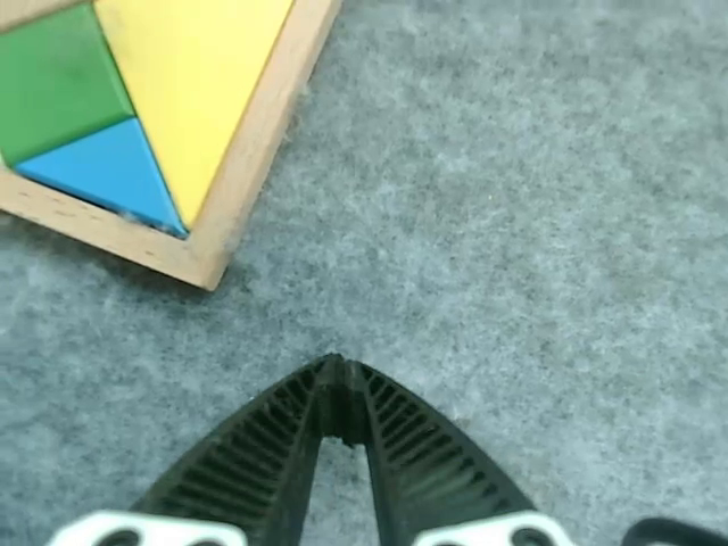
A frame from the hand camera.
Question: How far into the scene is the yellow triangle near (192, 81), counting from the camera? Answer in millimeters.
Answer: Around 135 mm.

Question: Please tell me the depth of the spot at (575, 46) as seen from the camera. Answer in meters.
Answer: Around 0.15 m.

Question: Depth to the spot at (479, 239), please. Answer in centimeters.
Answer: 14 cm from the camera.

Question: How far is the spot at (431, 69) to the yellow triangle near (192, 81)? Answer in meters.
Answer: It's about 0.07 m.

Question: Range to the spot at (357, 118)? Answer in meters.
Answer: That's 0.15 m.

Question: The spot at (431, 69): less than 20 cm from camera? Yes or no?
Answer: yes

